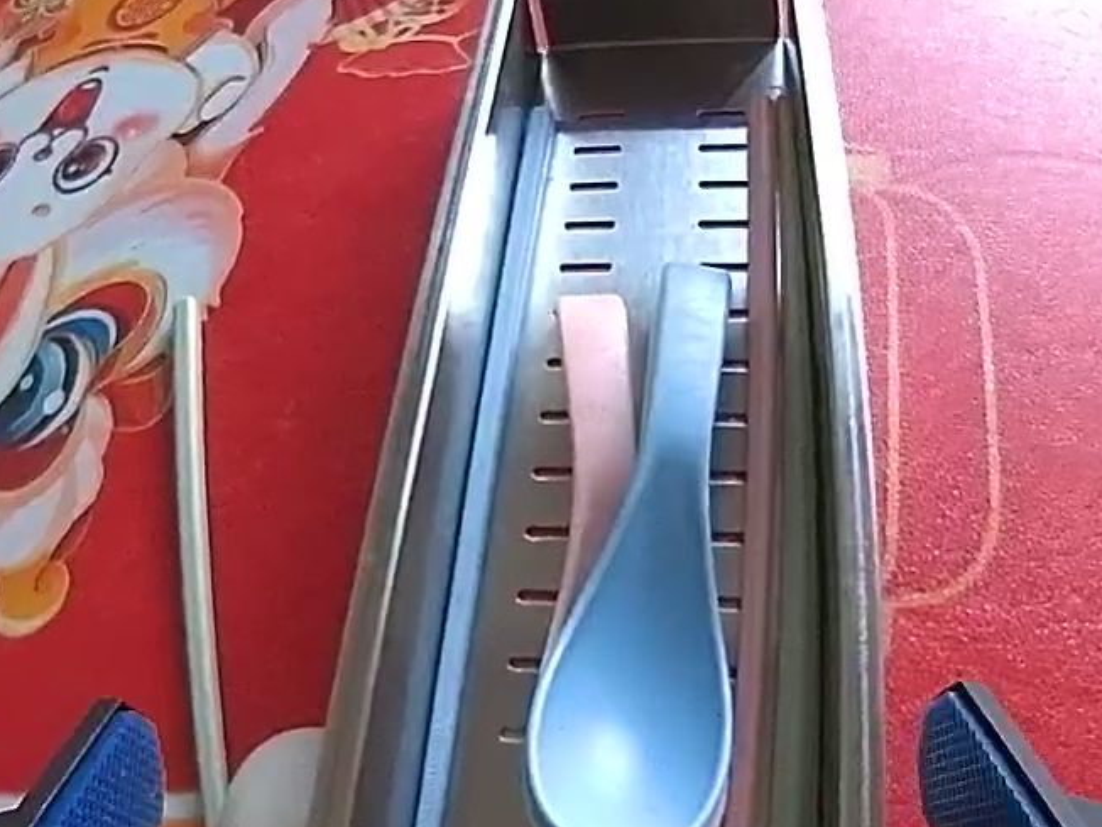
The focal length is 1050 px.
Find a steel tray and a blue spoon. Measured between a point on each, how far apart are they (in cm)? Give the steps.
Steel tray: at (414, 535), depth ≈ 20.7 cm
Blue spoon: at (634, 668), depth ≈ 19.2 cm
Difference across the image ≈ 4.9 cm
Depth difference = 20.7 − 19.2 = 1.5 cm
Distance = √(difference across the image² + depth difference²) = √(4.9² + 1.5²) = 5.1 cm
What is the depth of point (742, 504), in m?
0.234
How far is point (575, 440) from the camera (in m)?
0.227
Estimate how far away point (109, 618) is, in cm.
24.7
